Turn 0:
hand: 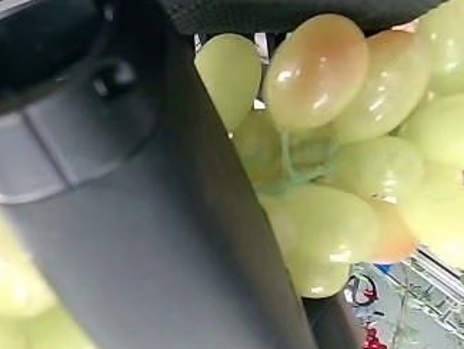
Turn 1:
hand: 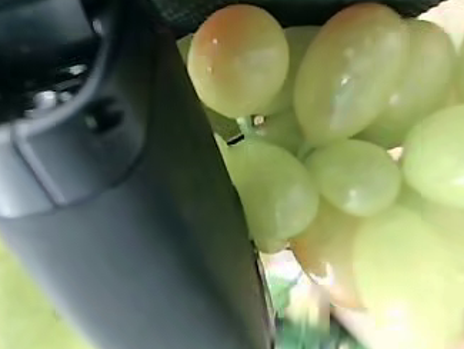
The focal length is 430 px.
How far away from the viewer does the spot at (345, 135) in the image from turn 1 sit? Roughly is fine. It's about 9 centimeters away.
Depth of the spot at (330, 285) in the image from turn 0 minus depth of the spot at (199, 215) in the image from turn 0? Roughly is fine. 5 centimeters more distance.
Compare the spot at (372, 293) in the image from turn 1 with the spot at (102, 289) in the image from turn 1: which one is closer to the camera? The nearer one is the spot at (102, 289) in the image from turn 1.
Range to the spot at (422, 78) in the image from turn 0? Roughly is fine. Estimated at 10 centimeters.
